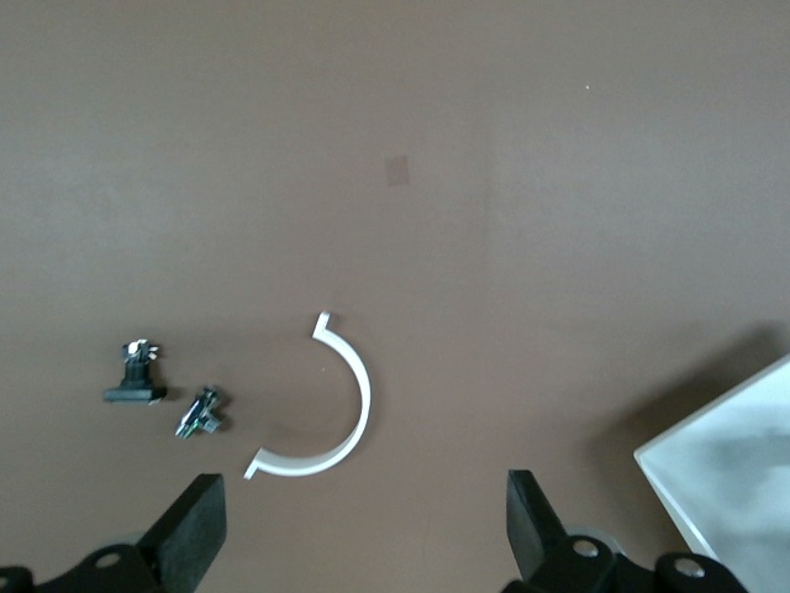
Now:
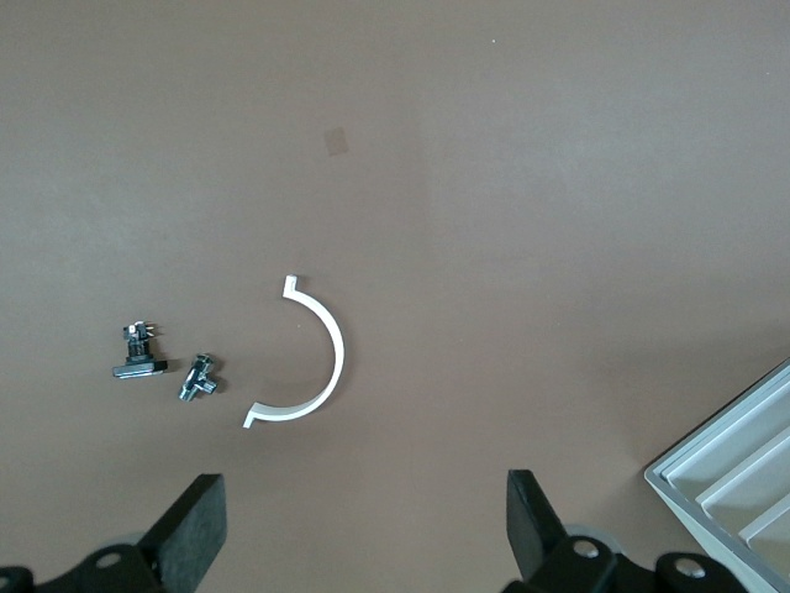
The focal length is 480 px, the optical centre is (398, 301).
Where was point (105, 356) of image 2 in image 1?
[98, 375]
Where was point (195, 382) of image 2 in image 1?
[196, 417]
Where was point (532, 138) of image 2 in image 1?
[614, 199]
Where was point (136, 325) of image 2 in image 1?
[138, 344]
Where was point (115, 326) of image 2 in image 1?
[113, 342]
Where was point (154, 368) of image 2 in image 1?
[152, 396]
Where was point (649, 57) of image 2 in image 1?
[754, 129]
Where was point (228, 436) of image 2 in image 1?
[224, 483]
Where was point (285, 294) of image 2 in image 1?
[315, 334]
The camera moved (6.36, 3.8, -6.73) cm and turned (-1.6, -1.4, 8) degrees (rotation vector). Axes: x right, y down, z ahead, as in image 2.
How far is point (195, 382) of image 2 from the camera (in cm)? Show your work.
In image 1: (196, 417)
Lens distortion: small
Corrected for the turn = (196, 417) rotated by (1.6, 1.4, -8) degrees = (228, 428)
Parallax in y = 428 - 382 = 46 px
Pixels from centre = 428 - 301 = 127 px
Depth = (focal length * move down - pixels from centre * move ahead) / parallax = (480 * 3.8 - 127 * (-6.73)) / 46 = (1824 - (-854.71)) / 46 = 2678.71 / 46 = 58.2 cm
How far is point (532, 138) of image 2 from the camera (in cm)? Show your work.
In image 1: (614, 199)
Lens distortion: small
Corrected for the turn = (614, 199) rotated by (1.6, 1.4, -8) degrees = (612, 153)
Parallax in x = 612 - 532 = 80 px
Pixels from centre = 612 - 398 = 214 px
Depth = (focal length * move right - pixels from centre * move ahead) / parallax = (480 * 6.36 - 214 * (-6.73)) / 80 = (3052.8 - (-1440.22)) / 80 = 4493.02 / 80 = 56.2 cm
